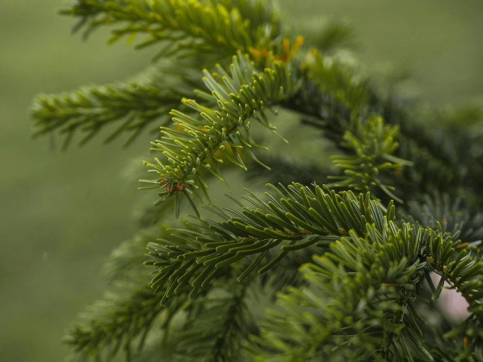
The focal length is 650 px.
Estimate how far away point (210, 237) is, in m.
0.301
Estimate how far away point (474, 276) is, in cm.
27.9
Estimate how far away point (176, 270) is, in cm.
29.2
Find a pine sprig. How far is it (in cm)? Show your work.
Location: (261, 234)
Opposite edges: (147, 264), (392, 205)
Apparent size = sqrt((392 - 147)**2 + (264 - 205)**2) = 252 px
Physical size ~ 11.5 cm
Depth = focal length * physical size / apparent size = 650 * 11.5 / 252 = 29.7 cm
